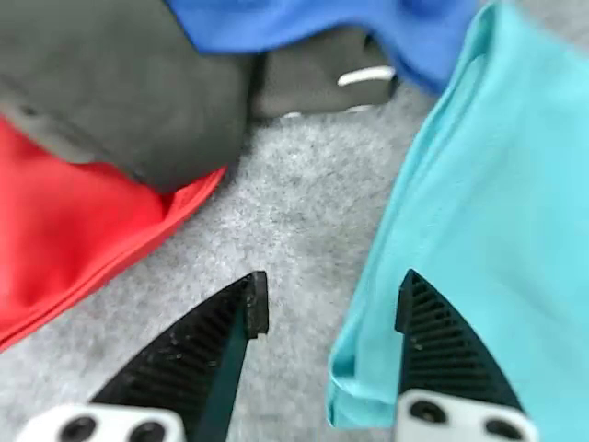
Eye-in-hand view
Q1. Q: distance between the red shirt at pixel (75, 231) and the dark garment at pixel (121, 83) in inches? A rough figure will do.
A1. about 2 in

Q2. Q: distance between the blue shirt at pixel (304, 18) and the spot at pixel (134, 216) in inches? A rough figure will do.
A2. about 3 in

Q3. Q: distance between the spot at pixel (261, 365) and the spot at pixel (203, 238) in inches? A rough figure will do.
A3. about 2 in

